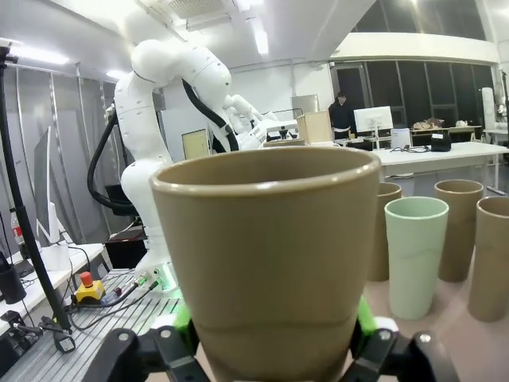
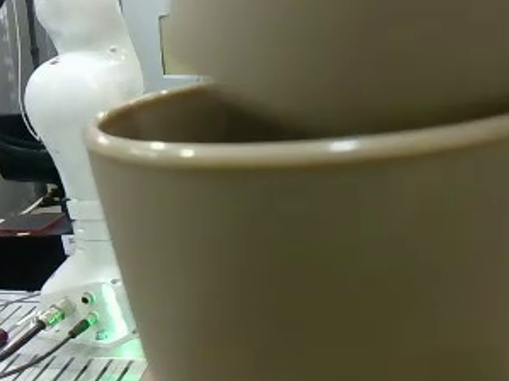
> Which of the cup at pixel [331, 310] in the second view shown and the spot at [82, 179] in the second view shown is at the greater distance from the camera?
the spot at [82, 179] in the second view shown
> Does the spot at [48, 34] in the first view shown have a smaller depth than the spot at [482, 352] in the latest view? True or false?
false
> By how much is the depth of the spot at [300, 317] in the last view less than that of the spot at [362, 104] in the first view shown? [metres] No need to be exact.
5.6 metres
